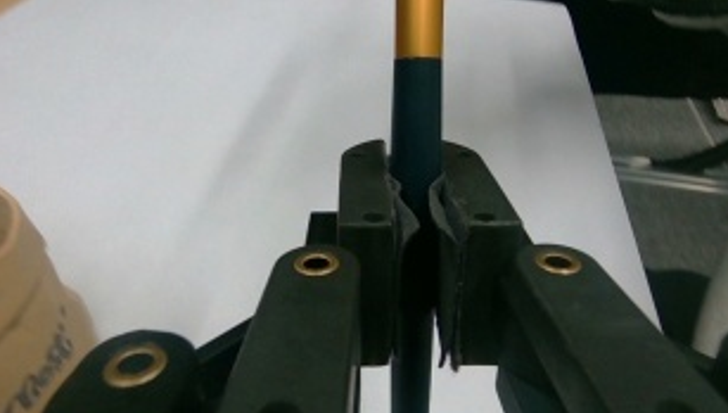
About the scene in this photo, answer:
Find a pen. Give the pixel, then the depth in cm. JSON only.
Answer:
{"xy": [418, 65], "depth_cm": 9.0}

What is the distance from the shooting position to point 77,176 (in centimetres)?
29.4

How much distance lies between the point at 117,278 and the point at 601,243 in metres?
0.238

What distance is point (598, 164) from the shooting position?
0.309 meters

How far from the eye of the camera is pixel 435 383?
0.672ft

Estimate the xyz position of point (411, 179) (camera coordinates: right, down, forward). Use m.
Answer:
(0.009, -0.005, 0.093)

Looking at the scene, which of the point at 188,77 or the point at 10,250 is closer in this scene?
the point at 10,250

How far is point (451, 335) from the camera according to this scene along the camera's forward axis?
3.21 inches

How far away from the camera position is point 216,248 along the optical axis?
0.256 m

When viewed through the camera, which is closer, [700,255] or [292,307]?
[292,307]

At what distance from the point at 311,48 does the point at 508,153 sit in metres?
0.192

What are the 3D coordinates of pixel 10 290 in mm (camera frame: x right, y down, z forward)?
(-106, 25, 154)

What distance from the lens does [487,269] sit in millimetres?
76

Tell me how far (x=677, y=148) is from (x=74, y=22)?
4.941 ft

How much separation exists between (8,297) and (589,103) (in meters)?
0.353

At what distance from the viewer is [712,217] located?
3.946ft

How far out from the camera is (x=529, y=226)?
270 millimetres

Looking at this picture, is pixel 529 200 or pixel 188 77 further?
pixel 188 77
